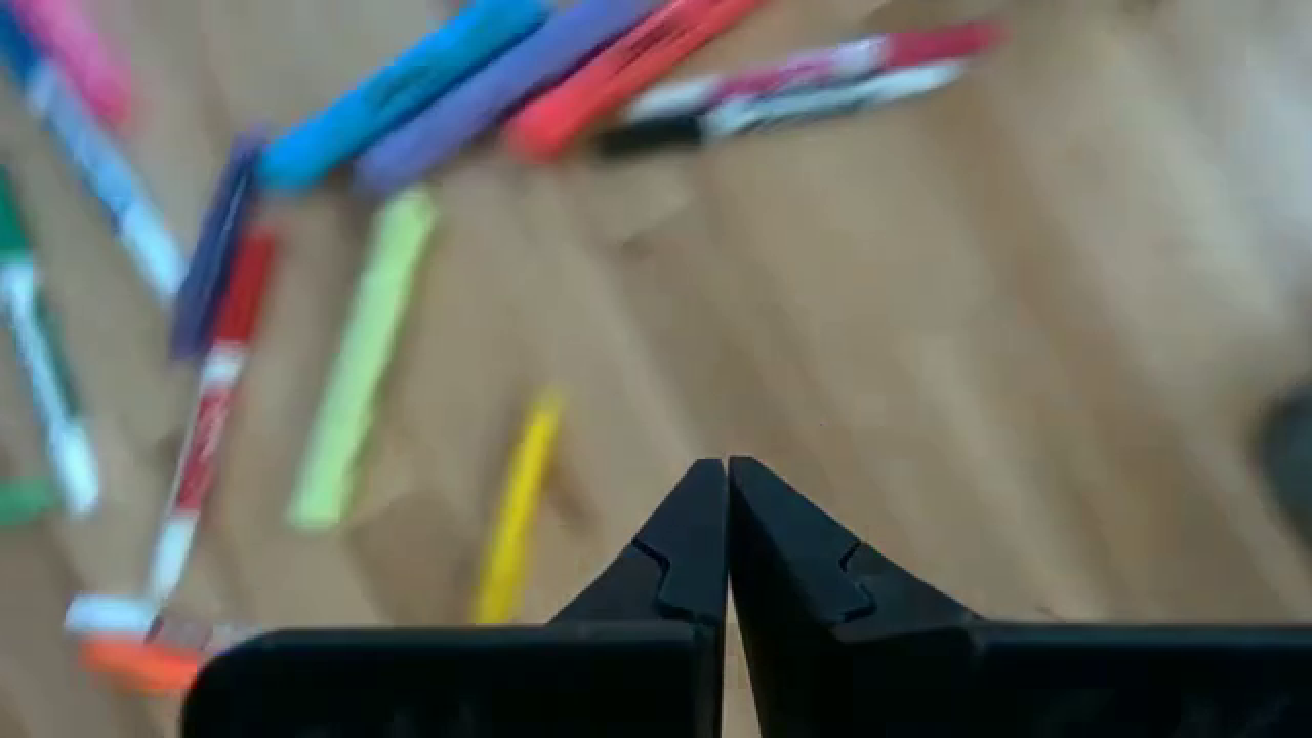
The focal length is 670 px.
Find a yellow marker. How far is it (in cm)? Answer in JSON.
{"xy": [406, 218], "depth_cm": 23.0}
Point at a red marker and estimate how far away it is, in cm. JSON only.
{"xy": [238, 314], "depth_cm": 23.5}
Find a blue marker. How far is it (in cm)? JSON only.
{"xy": [447, 54], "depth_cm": 23.1}
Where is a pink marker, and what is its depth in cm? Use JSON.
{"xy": [93, 70], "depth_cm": 23.5}
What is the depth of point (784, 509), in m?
0.085
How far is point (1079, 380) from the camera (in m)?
0.252
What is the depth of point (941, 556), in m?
0.250
